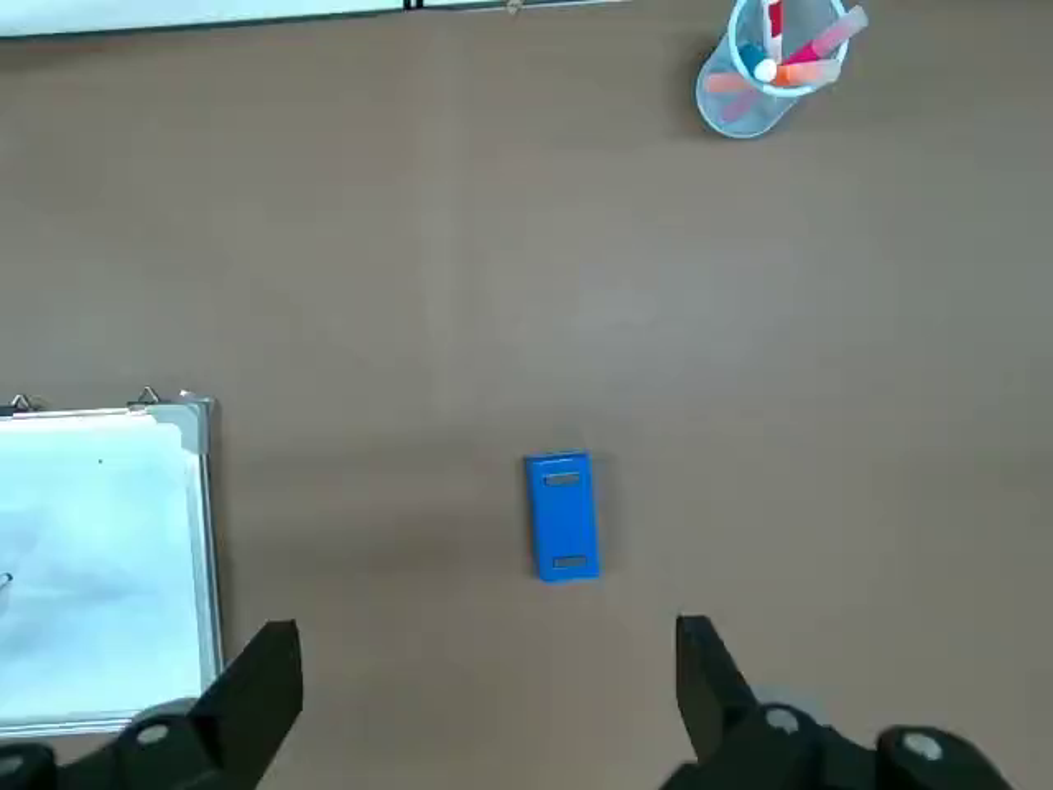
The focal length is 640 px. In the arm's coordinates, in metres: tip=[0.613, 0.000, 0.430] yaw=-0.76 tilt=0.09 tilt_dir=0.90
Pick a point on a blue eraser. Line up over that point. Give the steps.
Blue eraser: at (561, 476)
Going straight down, the gripper lands at: (524, 447)
Gap right in the picture: about 0.031 m
Gap up in the picture: about -0.021 m
Picture right, in the arm's axes = (cos(yaw), sin(yaw)) = (cos(-0.76), sin(-0.76)) = (0.725, -0.689)
Picture up, in the arm's axes = (-sin(yaw), cos(yaw)) = (0.689, 0.725)
Move = gap right * picture right + gap up * picture up = 0.031 * (0.725, -0.689) + (-0.021) * (0.689, 0.725) = (0.008, -0.037) m
Goal = tip + move = (0.613, 0.000) + (0.008, -0.037) = (0.621, -0.037) m
Distance to move = sqrt(0.008^2 + (-0.037)^2) = 0.038 m
Already lined up (within 0.02 m)? 0.038 >= 0.02, so no
